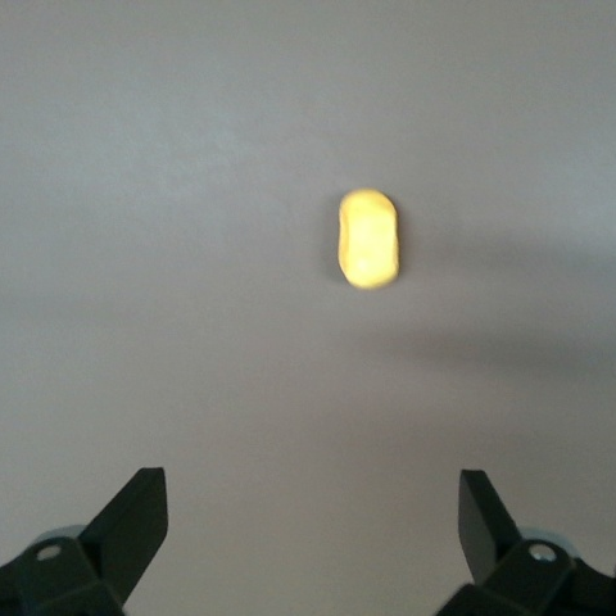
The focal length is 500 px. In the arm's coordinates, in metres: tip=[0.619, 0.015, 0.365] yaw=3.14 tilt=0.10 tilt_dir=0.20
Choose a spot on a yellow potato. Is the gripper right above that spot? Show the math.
Yellow potato: pixel (368, 218)
Where the gripper would land: (367, 337)
Offset right in the picture ≈ 0.006 m
Offset up in the picture ≈ 0.115 m
Picture right, in the arm's axes = (cos(yaw), sin(yaw)) = (cos(3.14), sin(3.14)) = (-1.000, 0.002)
Picture up, in the arm's axes = (-sin(yaw), cos(yaw)) = (-0.002, -1.000)
Move = offset right × picture right + offset up × picture up = 0.006 × (-1.000, 0.002) + 0.115 × (-0.002, -1.000) = (-0.006, -0.115) m
New position = tip + move = (0.619, 0.015) + (-0.006, -0.115) = (0.613, -0.100) m
Distance to move = √((-0.006)² + (-0.115)²) = 0.115 m
Lined up (within 0.02 m)? 0.115 ≥ 0.02, so no
